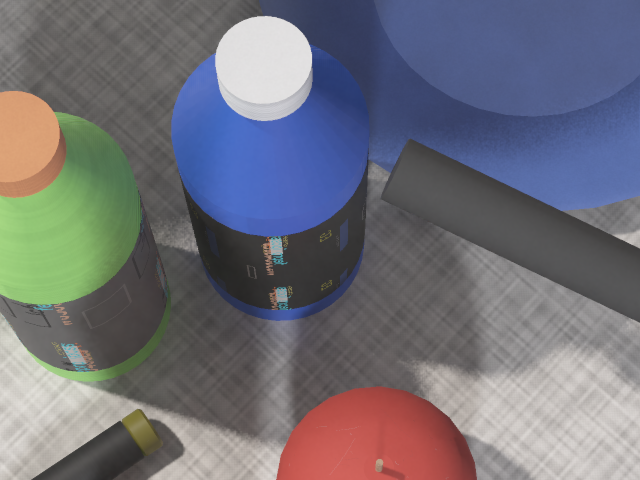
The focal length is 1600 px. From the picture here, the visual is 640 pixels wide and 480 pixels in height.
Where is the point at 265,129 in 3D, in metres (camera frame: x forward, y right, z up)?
(0.511, -0.017, 0.035)

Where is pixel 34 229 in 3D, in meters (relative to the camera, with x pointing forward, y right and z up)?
(0.506, -0.090, 0.003)

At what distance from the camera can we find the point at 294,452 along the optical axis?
572 mm

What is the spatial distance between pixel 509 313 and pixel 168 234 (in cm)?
14.3

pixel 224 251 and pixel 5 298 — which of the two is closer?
pixel 5 298

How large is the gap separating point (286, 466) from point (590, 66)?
0.224 meters

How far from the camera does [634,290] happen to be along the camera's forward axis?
0.513 metres

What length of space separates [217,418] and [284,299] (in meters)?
0.056

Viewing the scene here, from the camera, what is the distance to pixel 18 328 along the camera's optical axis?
585 mm

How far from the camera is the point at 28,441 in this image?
629mm

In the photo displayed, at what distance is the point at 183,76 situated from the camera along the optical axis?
68.1cm

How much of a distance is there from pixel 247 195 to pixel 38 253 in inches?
2.78

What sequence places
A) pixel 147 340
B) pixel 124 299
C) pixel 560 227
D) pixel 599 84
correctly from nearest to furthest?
pixel 560 227 < pixel 124 299 < pixel 147 340 < pixel 599 84

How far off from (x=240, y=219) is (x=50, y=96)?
0.174 m

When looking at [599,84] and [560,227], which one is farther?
[599,84]

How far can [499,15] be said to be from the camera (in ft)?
2.246

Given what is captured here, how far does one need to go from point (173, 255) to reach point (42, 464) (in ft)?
0.324

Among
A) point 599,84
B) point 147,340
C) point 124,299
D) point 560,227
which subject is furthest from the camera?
point 599,84

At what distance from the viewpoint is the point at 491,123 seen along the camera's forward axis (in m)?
0.666

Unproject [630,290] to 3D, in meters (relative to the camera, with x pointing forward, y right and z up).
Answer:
(0.513, 0.099, -0.016)

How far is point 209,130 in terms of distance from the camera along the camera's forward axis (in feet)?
1.715

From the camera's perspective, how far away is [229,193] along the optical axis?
1.739ft
